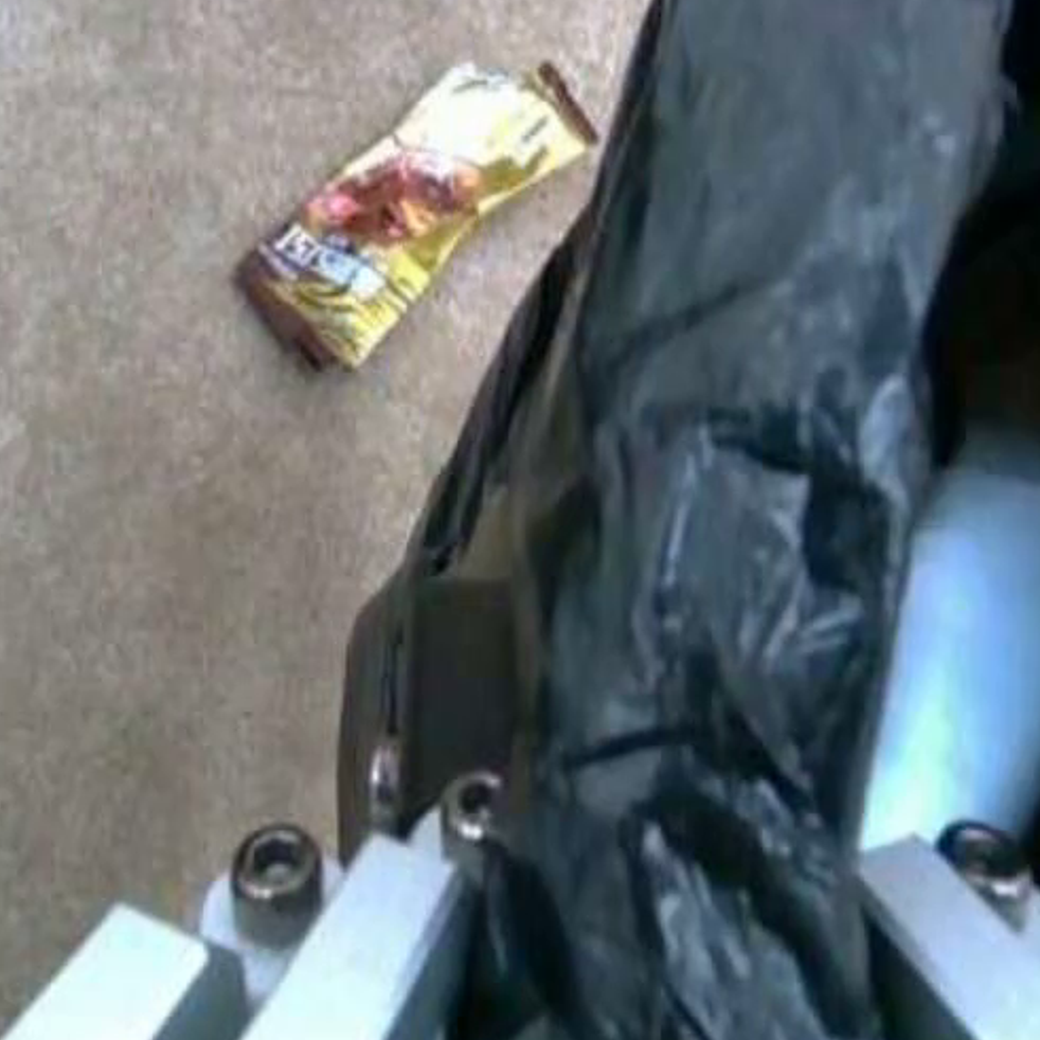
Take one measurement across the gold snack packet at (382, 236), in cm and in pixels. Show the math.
Real span ≈ 19.6 cm
Edges: (278, 331), (560, 77)
Span in the image = √((560 − 278)² + (331 − 77)²) = 380 px
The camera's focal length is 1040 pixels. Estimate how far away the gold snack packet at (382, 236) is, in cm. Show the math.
Depth = focal length × real span ÷ span in the image = 1040 × 19.6 ÷ 380 = 53.6 cm
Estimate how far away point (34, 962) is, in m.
0.406
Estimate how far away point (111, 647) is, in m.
0.445
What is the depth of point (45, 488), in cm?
45.1
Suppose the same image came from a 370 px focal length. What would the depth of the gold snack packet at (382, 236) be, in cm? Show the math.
Depth = focal length × real span ÷ span in the image = 370 × 19.6 ÷ 380 = 19.1 cm
